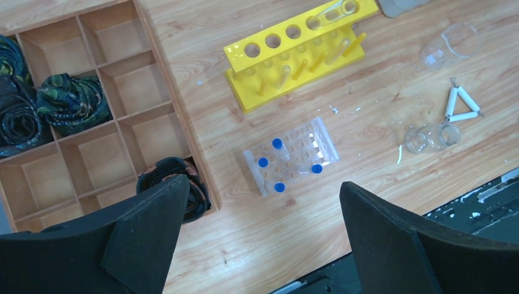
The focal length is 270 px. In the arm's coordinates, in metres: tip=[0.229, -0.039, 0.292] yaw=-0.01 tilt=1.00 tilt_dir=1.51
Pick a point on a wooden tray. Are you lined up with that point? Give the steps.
Wooden tray: at (71, 177)
Going straight down, the gripper lands at: (251, 183)
Offset right in the image ≈ -0.251 m
Offset up in the image ≈ 0.002 m
Image right, in the arm's axes = (cos(yaw), sin(yaw)) = (cos(-0.01), sin(-0.01)) = (1.000, -0.010)
Image up, in the arm's axes = (-sin(yaw), cos(yaw)) = (0.010, 1.000)
Move = offset right × image right + offset up × image up = -0.251 × (1.000, -0.010) + 0.002 × (0.010, 1.000) = (-0.251, 0.005) m
Target = tip + move = (0.229, -0.039) + (-0.251, 0.005) = (-0.022, -0.034) m
Length of the move = √((-0.251)² + 0.005²) = 0.251 m
Lined up (within 0.02 m)? 0.251 ≥ 0.02, so no
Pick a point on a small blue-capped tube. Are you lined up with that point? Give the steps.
Small blue-capped tube: at (280, 186)
Going straight down, the gripper lands at: (251, 183)
Offset right in the image ≈ 0.036 m
Offset up in the image ≈ -0.004 m
Image right, in the arm's axes = (cos(yaw), sin(yaw)) = (cos(-0.01), sin(-0.01)) = (1.000, -0.010)
Image up, in the arm's axes = (-sin(yaw), cos(yaw)) = (0.010, 1.000)
Move = offset right × image right + offset up × image up = 0.036 × (1.000, -0.010) + (-0.004) × (0.010, 1.000) = (0.036, -0.004) m
Target = tip + move = (0.229, -0.039) + (0.036, -0.004) = (0.265, -0.043) m
Length of the move = √(0.036² + (-0.004)²) = 0.036 m
Lined up (within 0.02 m)? 0.036 ≥ 0.02, so no
